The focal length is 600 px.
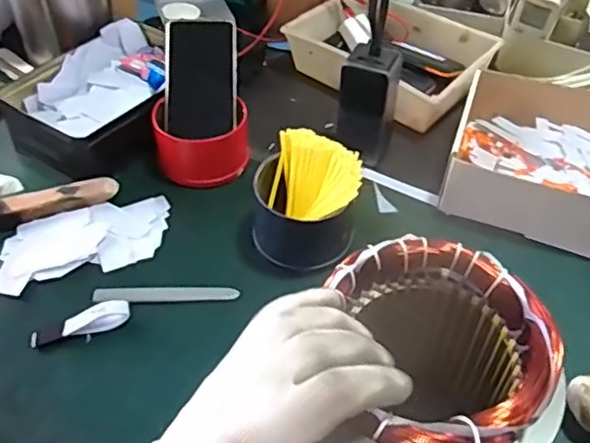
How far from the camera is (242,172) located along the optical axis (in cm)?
68.9

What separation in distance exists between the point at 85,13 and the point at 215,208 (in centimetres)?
32.5

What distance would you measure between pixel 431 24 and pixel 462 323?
0.554 meters

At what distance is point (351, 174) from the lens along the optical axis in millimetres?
573

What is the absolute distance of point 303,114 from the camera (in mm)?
777

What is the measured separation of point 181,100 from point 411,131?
283 mm

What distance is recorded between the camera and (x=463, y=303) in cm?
39.4

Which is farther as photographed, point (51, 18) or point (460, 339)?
point (51, 18)

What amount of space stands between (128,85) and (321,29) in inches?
11.10

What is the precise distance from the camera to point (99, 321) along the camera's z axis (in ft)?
1.766

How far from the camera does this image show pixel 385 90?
2.049ft

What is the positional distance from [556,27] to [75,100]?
24.91 inches

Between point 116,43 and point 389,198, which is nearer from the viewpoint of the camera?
point 389,198

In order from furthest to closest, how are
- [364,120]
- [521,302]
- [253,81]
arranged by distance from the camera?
[253,81], [364,120], [521,302]

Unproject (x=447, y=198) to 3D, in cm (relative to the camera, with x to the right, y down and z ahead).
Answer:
(16.0, -2.5, 62.9)

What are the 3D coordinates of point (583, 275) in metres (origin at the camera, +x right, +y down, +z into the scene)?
(0.293, 0.054, 0.608)

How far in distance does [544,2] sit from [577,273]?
0.330 m

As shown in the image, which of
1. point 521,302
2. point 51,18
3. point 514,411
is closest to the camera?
point 514,411

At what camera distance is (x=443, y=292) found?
1.310ft

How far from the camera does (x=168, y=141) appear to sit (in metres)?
0.644

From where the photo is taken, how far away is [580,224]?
59.6 centimetres

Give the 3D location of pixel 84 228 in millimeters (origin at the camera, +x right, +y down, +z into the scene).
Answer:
(-211, 7, 608)

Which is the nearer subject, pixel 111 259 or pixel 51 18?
pixel 111 259
